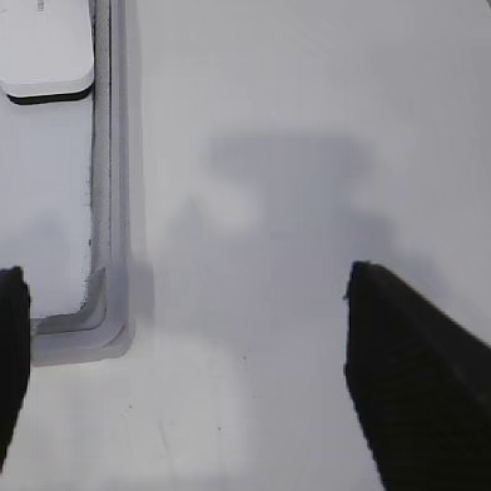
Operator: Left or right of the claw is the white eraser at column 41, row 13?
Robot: left
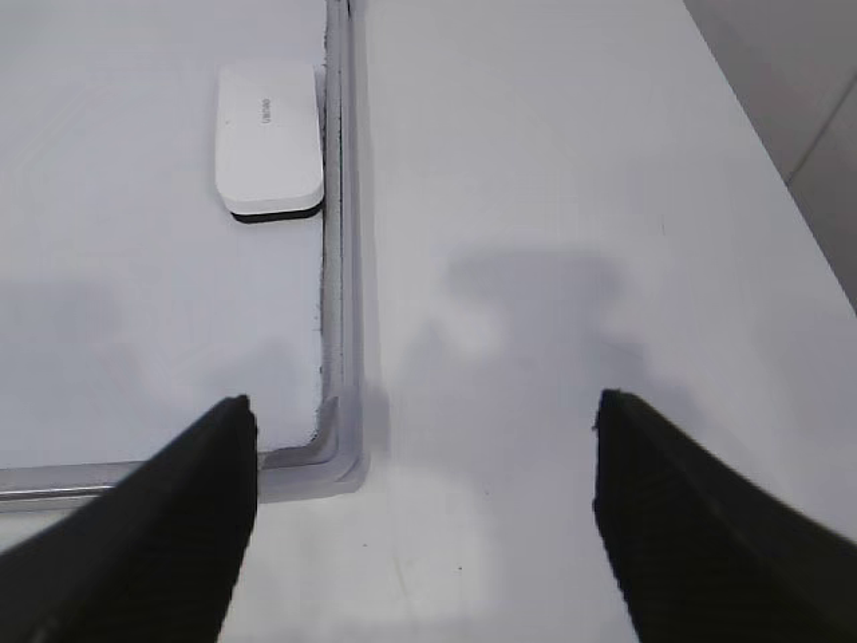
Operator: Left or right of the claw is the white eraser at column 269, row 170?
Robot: left
